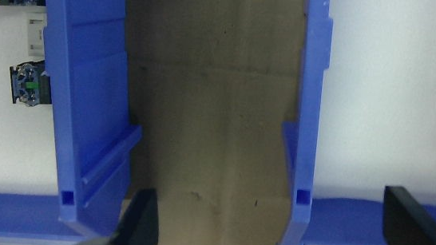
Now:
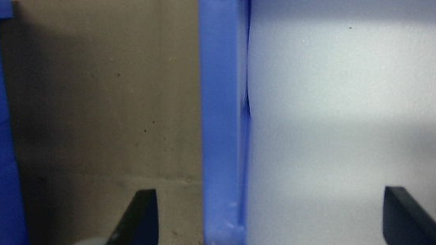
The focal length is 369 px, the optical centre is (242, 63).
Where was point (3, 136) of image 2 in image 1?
[122, 29]
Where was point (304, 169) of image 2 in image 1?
[345, 62]
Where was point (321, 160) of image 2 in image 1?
[358, 56]
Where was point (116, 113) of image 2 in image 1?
[205, 17]
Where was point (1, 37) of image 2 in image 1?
out of view
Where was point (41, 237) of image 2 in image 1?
[138, 115]
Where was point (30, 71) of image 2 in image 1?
out of view
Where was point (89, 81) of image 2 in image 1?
out of view
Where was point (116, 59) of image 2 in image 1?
out of view
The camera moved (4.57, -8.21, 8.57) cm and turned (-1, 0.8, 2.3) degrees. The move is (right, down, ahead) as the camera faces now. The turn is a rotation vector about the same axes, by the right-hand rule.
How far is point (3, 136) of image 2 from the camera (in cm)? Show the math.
Match in image 1: (122, 29)
Lens distortion: small
With the camera's turn undone = (122, 29) rotated by (1, -0.8, -2.3) degrees = (115, 27)
Parallax in x = 115 - 3 = 112 px
Pixels from centre = 115 - 242 = -127 px
Depth = (focal length · move right - pixels from centre · move ahead) / parallax = (369 · 4.57 - (-127) · 8.57) / 112 = (1686.33 - (-1088.39)) / 112 = 2774.72 / 112 = 24.8 cm
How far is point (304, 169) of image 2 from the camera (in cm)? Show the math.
Match in image 1: (345, 62)
Lens distortion: small
With the camera's turn undone = (345, 62) rotated by (1, -0.8, -2.3) degrees = (339, 52)
Parallax in y = 52 - 169 = -117 px
Pixels from centre = 52 - 63 = -11 px
Depth = (focal length · move down - pixels from centre · move ahead) / parallax = (369 · (-8.21) - (-11) · 8.57) / (-117) = (-3029.49 - (-94.27)) / (-117) = -2935.22 / (-117) = 25.1 cm
